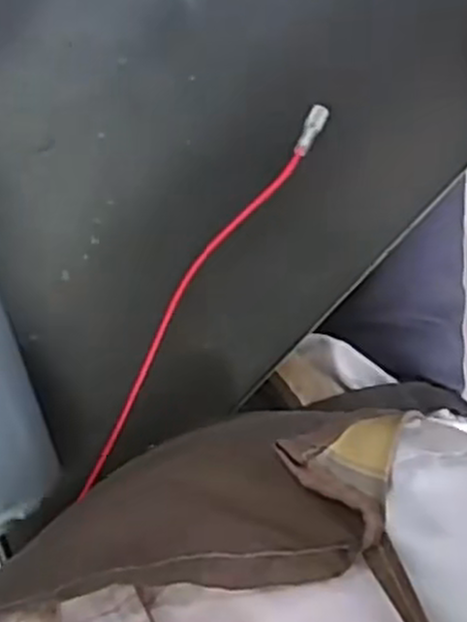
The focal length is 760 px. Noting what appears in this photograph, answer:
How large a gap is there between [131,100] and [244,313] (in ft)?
0.413

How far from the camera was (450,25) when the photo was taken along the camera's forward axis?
390 mm

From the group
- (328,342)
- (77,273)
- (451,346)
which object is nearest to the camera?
(77,273)

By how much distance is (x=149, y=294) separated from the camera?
1.292 feet

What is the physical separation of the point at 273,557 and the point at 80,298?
0.675 ft

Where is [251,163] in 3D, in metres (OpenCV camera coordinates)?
(0.009, -0.077, 0.391)

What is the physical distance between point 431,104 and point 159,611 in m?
0.282

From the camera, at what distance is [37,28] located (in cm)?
36.8

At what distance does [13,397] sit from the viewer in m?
0.355

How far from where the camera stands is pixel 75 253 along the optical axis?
38.5 cm

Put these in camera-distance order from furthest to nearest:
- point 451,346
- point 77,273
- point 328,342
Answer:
point 451,346, point 328,342, point 77,273

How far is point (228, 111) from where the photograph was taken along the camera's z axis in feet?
1.273

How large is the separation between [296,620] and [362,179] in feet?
0.808

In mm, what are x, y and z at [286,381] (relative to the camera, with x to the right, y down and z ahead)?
(28, 38, 447)

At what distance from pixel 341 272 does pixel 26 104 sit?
18.5cm

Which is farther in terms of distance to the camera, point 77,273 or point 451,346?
point 451,346

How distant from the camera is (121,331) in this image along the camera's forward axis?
393 millimetres

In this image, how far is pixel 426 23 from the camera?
1.276ft

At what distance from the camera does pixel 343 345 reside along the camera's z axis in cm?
49.8

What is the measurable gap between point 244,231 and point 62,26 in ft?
0.465

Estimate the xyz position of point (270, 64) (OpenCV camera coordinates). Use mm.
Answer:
(19, -127, 385)

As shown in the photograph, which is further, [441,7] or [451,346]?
[451,346]
